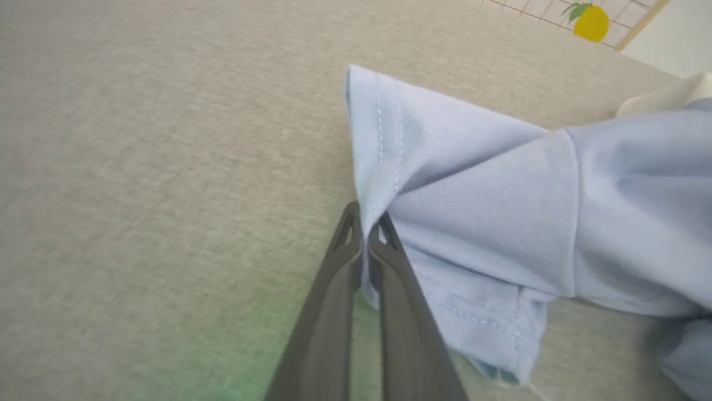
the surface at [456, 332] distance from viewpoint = 10 centimetres
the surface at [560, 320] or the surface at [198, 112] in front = the surface at [560, 320]
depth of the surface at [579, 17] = 56 centimetres
